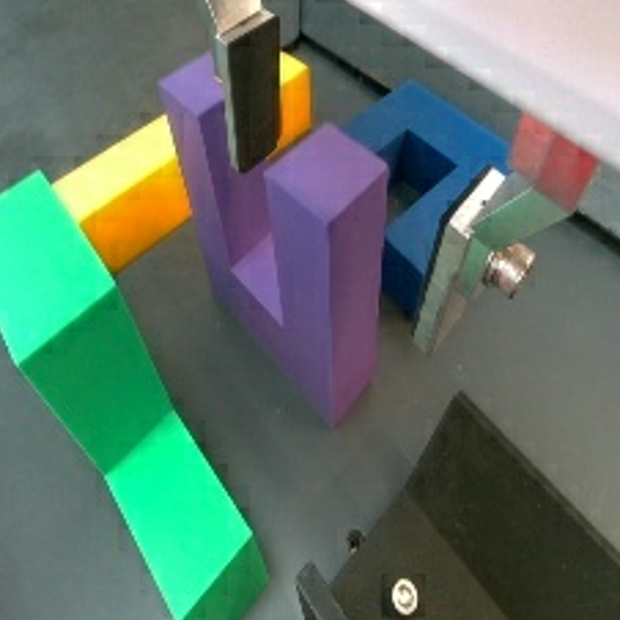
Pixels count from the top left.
Q1. Along the viewing direction, how far away is the green block at 102,399? (Unit: centimeters)
A1. About 13.9 cm

Q2. Going by depth from the camera, is the surface at 270,72 the nearer one relative to the surface at 80,599?
A2. Yes

Q3. Estimate the real-world distance between the surface at 80,599 and the green block at 102,399. (Unit: centimeters)
A3. About 8.4 cm

Q4. In this picture, how far from the camera is the surface at 308,53? (Unit: centimeters)
A4. About 38.7 cm

Q5. Please give distance of the surface at 138,242 from the surface at 379,316. (Unit: centimeters)
A5. About 15.5 cm

Q6. Can you tell how far the surface at 138,242 is from the camera? (Unit: centimeters)
A6. About 27.1 cm

Q7. Which one's nearer, the surface at 379,316 or the surface at 185,146?
A7. The surface at 185,146

Q8. Tell me the distance from the camera to the surface at 352,226. (Unit: centimeters)
A8. About 14.3 cm

